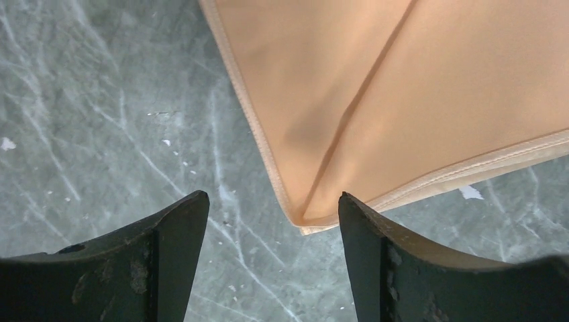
- which nearer the point at x=68, y=175 or the point at x=135, y=304: The point at x=135, y=304
- farther target (the point at x=99, y=77, the point at x=504, y=38): The point at x=99, y=77
- the point at x=201, y=43 depth value: 19.4 cm
- estimated 3D distance, the point at x=49, y=54 to the point at x=94, y=23: 4.3 cm
- sensor-to-point at x=94, y=23 distance: 19.5 cm
- camera-to-point at x=49, y=54 distance: 20.5 cm
- distance the point at x=504, y=38 to the point at x=68, y=175: 33.3 cm
